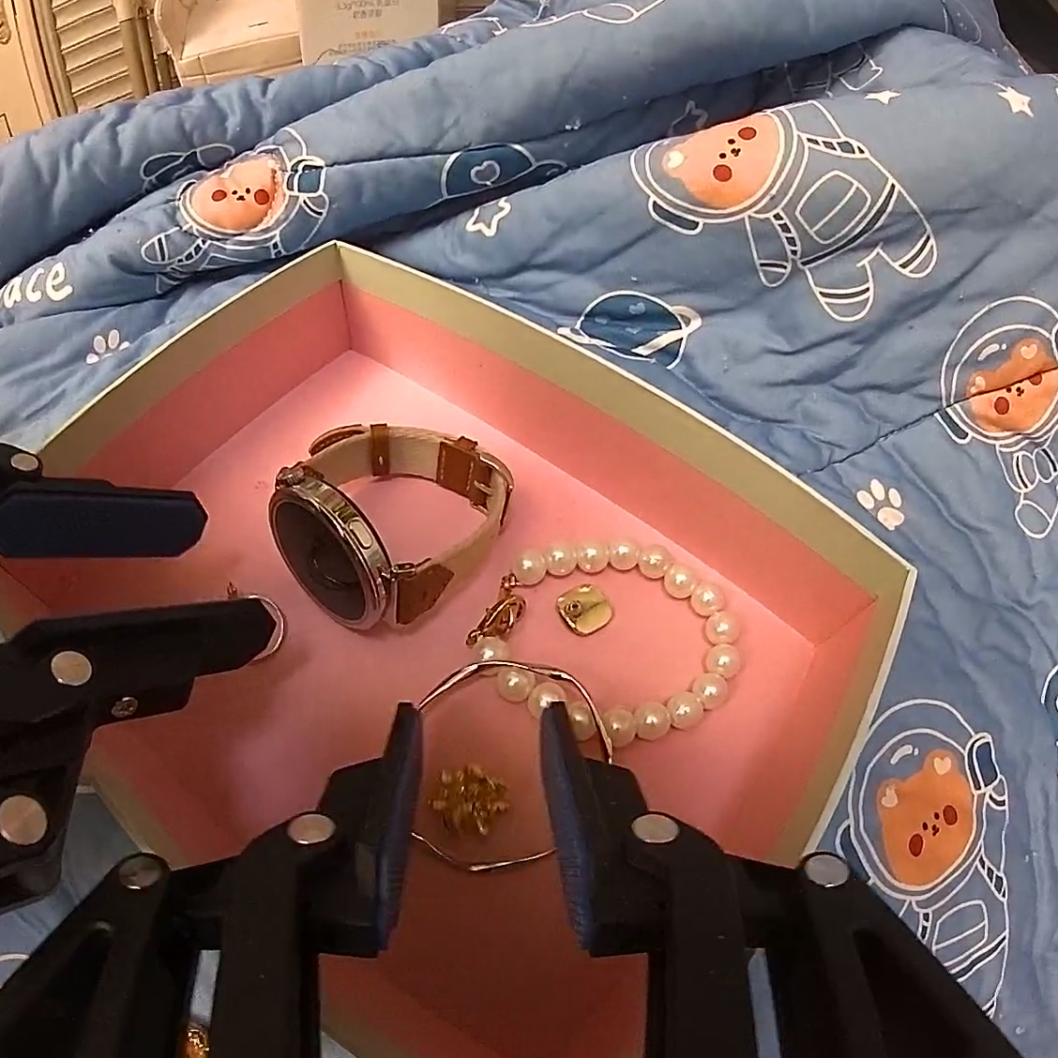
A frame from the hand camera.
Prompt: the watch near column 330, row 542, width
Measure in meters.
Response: 0.062 m.

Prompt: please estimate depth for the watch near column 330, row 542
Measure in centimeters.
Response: 13.0 cm.

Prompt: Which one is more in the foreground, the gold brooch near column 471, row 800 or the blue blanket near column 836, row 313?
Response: The gold brooch.

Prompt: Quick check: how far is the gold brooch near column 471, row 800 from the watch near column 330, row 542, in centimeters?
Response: 7.0 cm.

